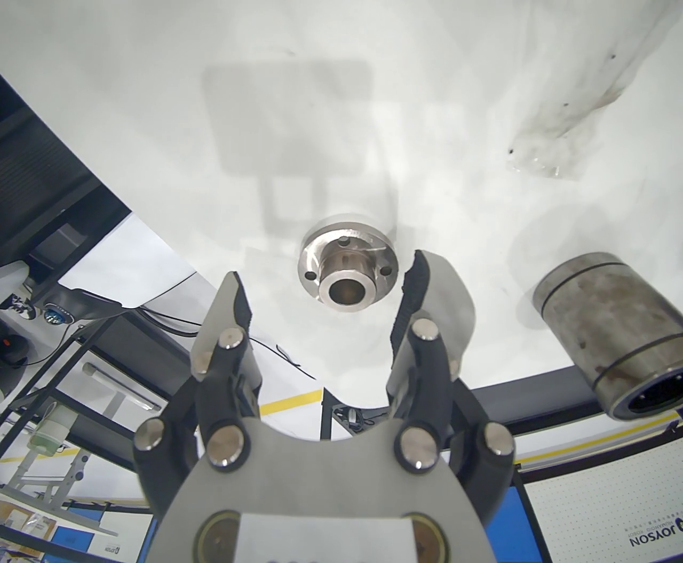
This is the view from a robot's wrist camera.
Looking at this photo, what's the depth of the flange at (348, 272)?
0.124 m

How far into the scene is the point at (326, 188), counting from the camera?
0.122 m

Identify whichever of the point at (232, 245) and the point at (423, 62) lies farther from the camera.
The point at (232, 245)

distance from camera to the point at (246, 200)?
0.129 m

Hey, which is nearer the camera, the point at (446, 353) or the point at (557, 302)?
The point at (446, 353)

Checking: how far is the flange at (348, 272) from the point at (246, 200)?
0.063 m

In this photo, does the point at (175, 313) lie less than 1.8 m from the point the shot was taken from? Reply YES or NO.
YES

